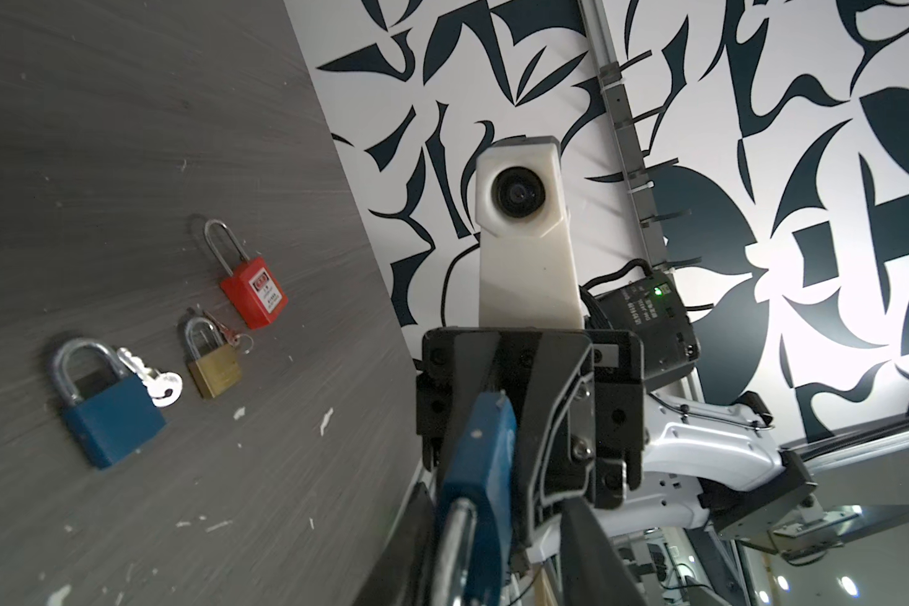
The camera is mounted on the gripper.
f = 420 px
Query: Is it the blue padlock located at (114, 420) or the red padlock located at (251, 289) that is closer to the gripper's fingertips?
Result: blue padlock
Query: Would the brass padlock located at (214, 368) need to be moved right to sit directly in line with the unmoving gripper?
Result: Yes.
